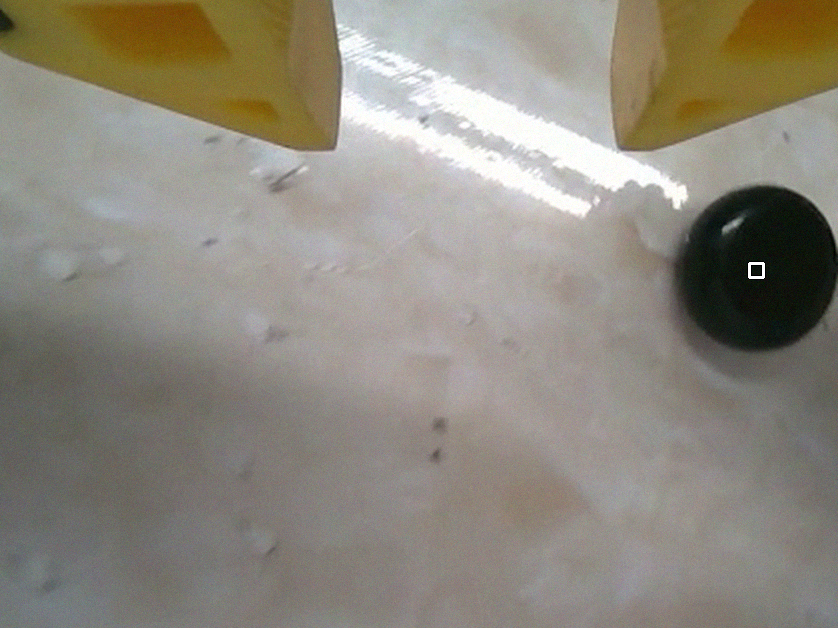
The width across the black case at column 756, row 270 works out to 4.9 cm.
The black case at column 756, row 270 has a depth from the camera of 22.6 cm.
